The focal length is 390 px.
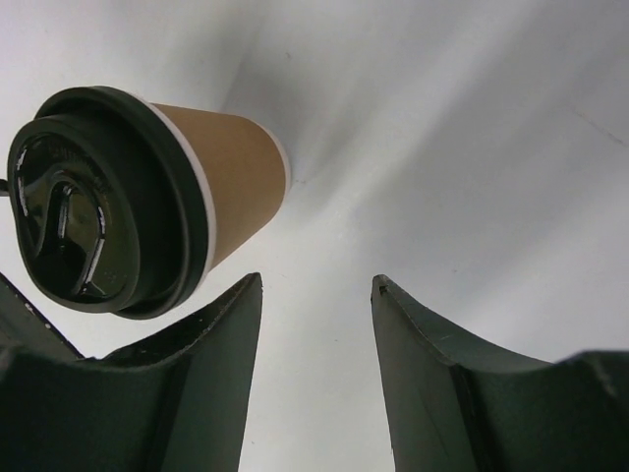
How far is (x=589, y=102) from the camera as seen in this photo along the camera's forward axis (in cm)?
15.7

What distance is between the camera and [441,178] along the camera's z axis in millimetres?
189

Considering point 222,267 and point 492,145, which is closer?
point 492,145

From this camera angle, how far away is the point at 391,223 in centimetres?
20.6

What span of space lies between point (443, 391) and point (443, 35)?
16.2cm

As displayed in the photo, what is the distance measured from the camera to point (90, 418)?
0.147ft

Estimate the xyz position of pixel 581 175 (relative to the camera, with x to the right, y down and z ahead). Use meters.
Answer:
(0.114, -0.028, 0.165)

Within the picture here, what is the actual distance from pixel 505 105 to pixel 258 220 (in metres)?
0.125

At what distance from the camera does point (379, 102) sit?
0.623 ft

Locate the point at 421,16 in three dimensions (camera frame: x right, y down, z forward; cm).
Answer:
(4.6, -10.0, 17.1)

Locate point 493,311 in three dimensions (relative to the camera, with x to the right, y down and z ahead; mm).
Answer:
(91, 38, 198)

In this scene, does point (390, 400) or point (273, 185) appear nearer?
point (390, 400)

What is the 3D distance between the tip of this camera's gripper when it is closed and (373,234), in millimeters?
72

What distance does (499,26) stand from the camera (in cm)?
16.1

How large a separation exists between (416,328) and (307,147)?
14.4 cm

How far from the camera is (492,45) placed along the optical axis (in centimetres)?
16.4

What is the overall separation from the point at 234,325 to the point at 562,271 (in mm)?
158

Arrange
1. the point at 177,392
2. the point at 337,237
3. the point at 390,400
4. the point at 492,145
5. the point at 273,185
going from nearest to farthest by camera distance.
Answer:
the point at 177,392, the point at 390,400, the point at 492,145, the point at 273,185, the point at 337,237

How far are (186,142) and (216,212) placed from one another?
0.027 meters

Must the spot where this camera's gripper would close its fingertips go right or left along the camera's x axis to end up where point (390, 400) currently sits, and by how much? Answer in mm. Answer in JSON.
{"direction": "right", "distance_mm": 22}

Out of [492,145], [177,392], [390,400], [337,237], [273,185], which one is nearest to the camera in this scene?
[177,392]

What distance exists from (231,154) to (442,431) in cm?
13.2

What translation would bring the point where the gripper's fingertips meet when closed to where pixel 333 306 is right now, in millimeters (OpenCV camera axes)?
(10, 24, 87)

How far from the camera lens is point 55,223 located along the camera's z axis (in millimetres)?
145

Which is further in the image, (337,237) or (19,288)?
(19,288)

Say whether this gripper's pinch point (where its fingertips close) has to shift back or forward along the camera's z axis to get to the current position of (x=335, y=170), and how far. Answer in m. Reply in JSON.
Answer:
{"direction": "forward", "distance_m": 0.060}

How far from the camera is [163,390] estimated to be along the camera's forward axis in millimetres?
57
